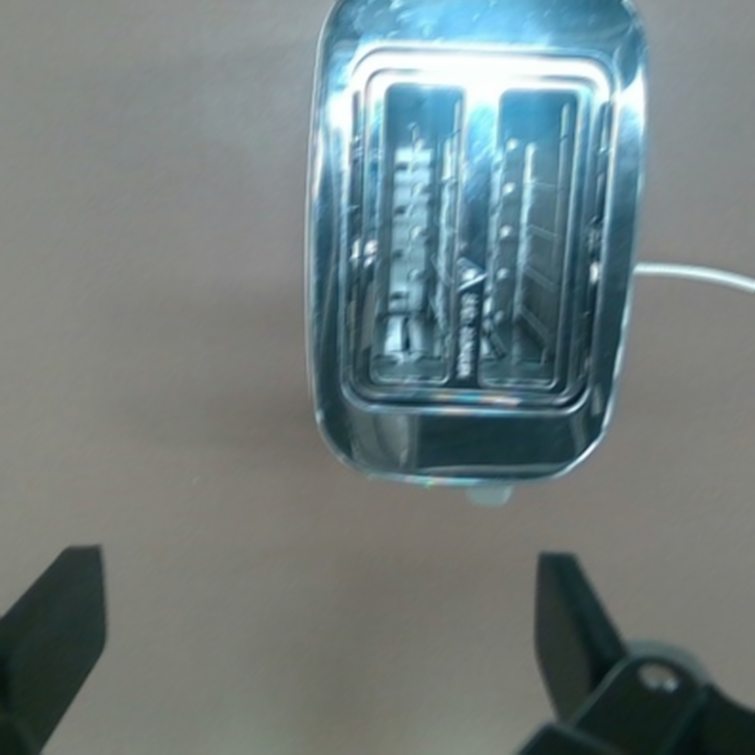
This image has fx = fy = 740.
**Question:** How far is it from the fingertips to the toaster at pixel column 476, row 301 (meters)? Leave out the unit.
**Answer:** 0.202

